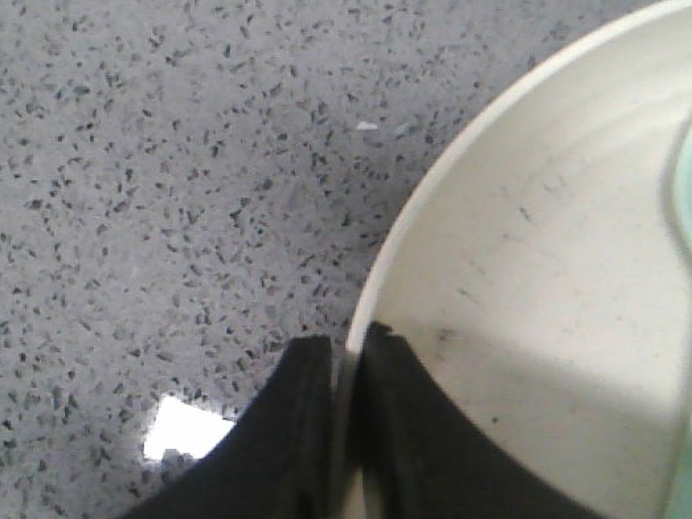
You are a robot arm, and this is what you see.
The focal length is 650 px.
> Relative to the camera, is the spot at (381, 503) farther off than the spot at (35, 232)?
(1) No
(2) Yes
1
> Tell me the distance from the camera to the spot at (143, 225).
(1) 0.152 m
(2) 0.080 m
1
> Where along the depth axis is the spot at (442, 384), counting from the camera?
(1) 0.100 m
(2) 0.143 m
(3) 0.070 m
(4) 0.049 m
2
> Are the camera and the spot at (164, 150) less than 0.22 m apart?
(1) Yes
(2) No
1
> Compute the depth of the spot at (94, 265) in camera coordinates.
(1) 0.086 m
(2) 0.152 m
2
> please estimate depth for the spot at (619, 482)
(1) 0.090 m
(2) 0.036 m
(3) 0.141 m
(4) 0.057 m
3
